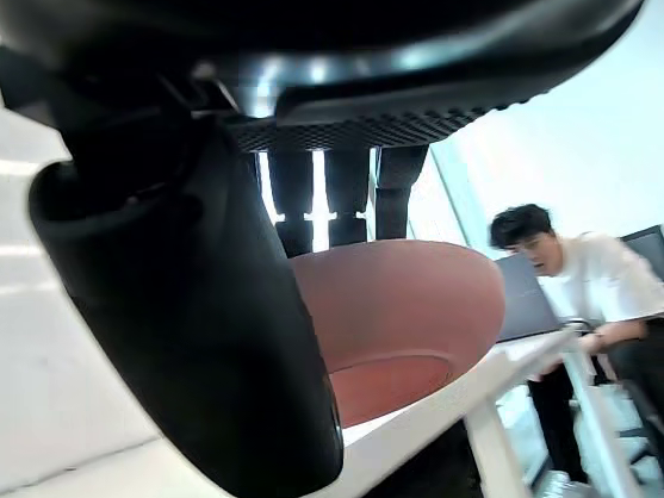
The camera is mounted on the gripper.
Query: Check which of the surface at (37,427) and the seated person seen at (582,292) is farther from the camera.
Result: The seated person seen at (582,292)
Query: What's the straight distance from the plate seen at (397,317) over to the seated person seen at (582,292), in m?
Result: 1.534 m
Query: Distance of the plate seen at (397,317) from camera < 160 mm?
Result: Yes
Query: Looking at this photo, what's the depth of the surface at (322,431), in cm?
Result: 7.7 cm
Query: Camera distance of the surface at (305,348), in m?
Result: 0.069 m
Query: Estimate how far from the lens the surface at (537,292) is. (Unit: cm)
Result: 99.5 cm
